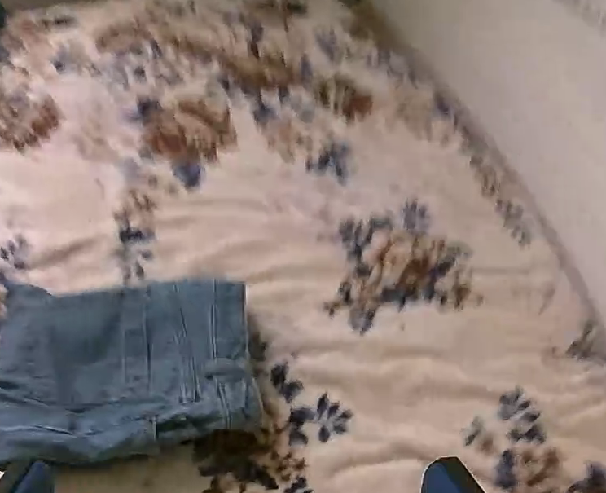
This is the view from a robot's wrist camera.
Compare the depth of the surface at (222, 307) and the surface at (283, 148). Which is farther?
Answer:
surface at (283, 148)
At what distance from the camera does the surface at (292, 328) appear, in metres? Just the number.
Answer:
0.608
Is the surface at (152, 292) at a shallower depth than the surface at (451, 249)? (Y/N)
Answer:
Y
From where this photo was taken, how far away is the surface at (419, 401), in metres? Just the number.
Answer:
0.568
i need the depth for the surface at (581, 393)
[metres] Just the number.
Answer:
0.598
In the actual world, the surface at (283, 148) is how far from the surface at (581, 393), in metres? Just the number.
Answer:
0.576
